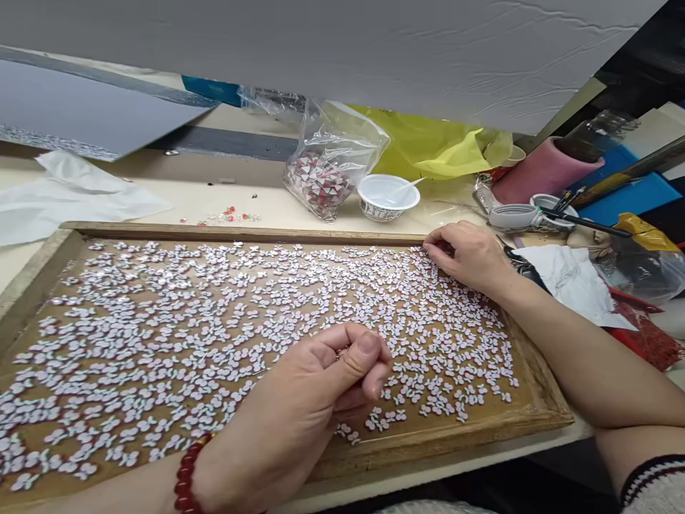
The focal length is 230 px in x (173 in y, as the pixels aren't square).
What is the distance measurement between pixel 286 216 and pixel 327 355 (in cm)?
23.4

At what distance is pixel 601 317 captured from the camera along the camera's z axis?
24.2 cm

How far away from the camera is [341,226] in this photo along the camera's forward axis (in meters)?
0.314

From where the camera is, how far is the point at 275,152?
15.47 inches

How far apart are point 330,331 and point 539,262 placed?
0.299 metres

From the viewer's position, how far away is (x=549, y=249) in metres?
0.292

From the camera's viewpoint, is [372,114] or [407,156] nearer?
[407,156]

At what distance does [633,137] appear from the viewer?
0.941 ft

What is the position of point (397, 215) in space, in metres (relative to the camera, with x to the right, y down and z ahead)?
(0.078, -0.078, 0.306)

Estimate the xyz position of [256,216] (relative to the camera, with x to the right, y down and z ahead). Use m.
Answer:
(-0.109, -0.070, 0.310)

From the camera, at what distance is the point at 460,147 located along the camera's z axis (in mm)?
240

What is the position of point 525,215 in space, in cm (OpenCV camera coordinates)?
(27.1, -8.2, 30.0)

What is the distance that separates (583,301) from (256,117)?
655mm

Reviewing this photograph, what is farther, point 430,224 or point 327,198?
point 430,224

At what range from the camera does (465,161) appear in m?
0.248

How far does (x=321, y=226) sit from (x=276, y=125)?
1.025ft

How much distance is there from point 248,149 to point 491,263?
428 millimetres

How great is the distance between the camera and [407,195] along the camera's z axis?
318 millimetres

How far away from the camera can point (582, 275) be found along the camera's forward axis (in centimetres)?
28.2

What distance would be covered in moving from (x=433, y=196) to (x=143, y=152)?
439mm
